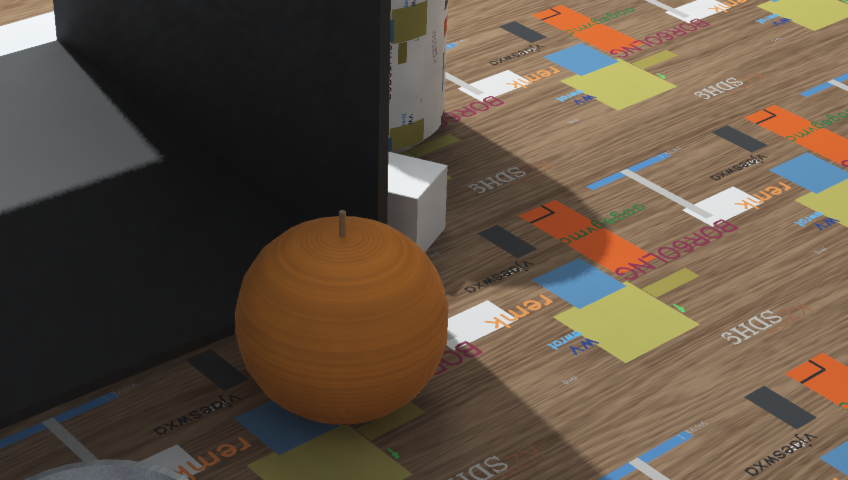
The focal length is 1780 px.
<question>Tell me how far into the scene the spot at (595, 96) sits, measured from the camera.
(A) 0.459 m
(B) 0.917 m</question>
<answer>B</answer>
<question>Let me know the depth of the spot at (267, 98).
(A) 0.417 m
(B) 0.220 m
(C) 0.790 m
(D) 0.116 m</question>
<answer>C</answer>
<question>I'm wondering how far the spot at (267, 98) is from the spot at (408, 106).
(A) 0.169 m
(B) 0.081 m</question>
<answer>B</answer>
